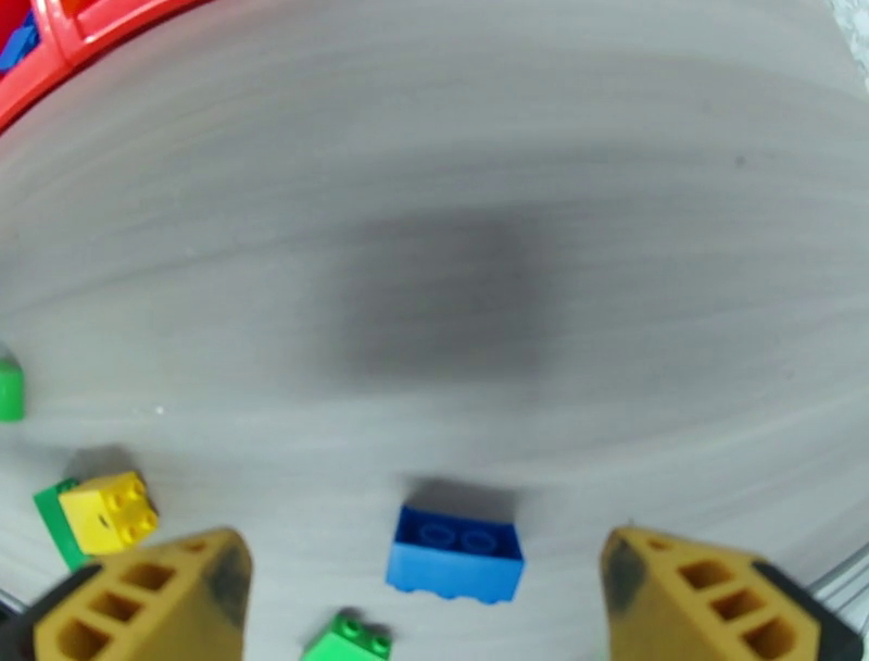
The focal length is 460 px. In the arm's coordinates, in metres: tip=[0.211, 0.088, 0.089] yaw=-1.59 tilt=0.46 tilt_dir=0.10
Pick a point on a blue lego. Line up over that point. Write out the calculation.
Blue lego: at (448, 556)
Spot straight below the gripper: (450, 456)
Error right in the picture ≈ 0.000 m
Error up in the picture ≈ -0.027 m
Picture right, in the arm's axes = (cos(yaw), sin(yaw)) = (cos(-1.59), sin(-1.59)) = (-0.019, -1.000)
Picture up, in the arm's axes = (-sin(yaw), cos(yaw)) = (1.000, -0.019)
Move = error right × picture right + error up × picture up = 0.000 × (-0.019, -1.000) + (-0.027) × (1.000, -0.019) = (-0.027, 0.001) m
New position = tip + move = (0.211, 0.088) + (-0.027, 0.001) = (0.184, 0.089) m
Length of the move = √((-0.027)² + 0.001²) = 0.027 m
Lined up before moving (within 0.02 m)? 0.027 ≥ 0.02, so no
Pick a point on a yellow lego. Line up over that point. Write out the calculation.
Yellow lego: at (110, 514)
Spot straight below the gripper: (450, 456)
Error right in the picture ≈ -0.147 m
Error up in the picture ≈ -0.031 m
Picture right, in the arm's axes = (cos(yaw), sin(yaw)) = (cos(-1.59), sin(-1.59)) = (-0.019, -1.000)
Picture up, in the arm's axes = (-sin(yaw), cos(yaw)) = (1.000, -0.019)
Move = error right × picture right + error up × picture up = -0.147 × (-0.019, -1.000) + (-0.031) × (1.000, -0.019) = (-0.028, 0.148) m
New position = tip + move = (0.211, 0.088) + (-0.028, 0.148) = (0.183, 0.236) m
Length of the move = √((-0.028)² + 0.148²) = 0.151 m
Lined up before moving (within 0.02 m)? 0.151 ≥ 0.02, so no
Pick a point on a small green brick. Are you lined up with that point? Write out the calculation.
Small green brick: at (345, 641)
Spot straight below the gripper: (450, 456)
Error right in the picture ≈ -0.045 m
Error up in the picture ≈ -0.087 m
Picture right, in the arm's axes = (cos(yaw), sin(yaw)) = (cos(-1.59), sin(-1.59)) = (-0.019, -1.000)
Picture up, in the arm's axes = (-sin(yaw), cos(yaw)) = (1.000, -0.019)
Move = error right × picture right + error up × picture up = -0.045 × (-0.019, -1.000) + (-0.087) × (1.000, -0.019) = (-0.086, 0.047) m
New position = tip + move = (0.211, 0.088) + (-0.086, 0.047) = (0.125, 0.135) m
Length of the move = √((-0.086)² + 0.047²) = 0.098 m
Lined up (within 0.02 m)? 0.098 ≥ 0.02, so no
